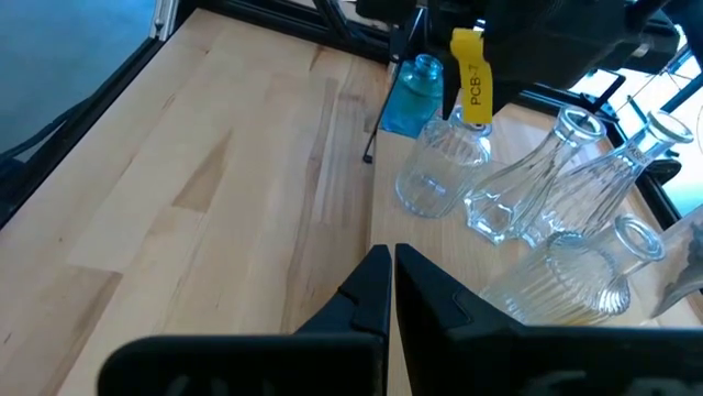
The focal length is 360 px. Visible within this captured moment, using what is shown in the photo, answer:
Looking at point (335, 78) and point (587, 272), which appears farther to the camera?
point (335, 78)

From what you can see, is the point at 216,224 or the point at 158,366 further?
the point at 216,224

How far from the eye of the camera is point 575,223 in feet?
1.023

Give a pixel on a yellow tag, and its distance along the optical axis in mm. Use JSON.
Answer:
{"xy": [475, 77], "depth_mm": 218}

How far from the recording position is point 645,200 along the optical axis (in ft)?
1.796

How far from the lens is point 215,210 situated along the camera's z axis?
0.329m

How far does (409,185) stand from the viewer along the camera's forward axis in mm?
346

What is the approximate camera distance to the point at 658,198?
536 millimetres

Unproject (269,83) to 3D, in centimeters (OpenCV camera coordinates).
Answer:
(-11.6, -15.1, 46.7)

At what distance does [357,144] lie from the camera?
17.38 inches

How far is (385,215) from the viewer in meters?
0.324

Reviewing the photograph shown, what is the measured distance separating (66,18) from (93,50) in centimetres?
24.1

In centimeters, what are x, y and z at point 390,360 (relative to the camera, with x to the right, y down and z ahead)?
(2.2, 11.0, 24.5)

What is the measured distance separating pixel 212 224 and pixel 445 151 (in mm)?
216

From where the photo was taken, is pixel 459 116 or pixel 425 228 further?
pixel 425 228

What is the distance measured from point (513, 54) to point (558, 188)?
0.178m

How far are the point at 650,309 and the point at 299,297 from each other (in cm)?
25.3

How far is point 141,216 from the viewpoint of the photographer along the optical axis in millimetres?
306
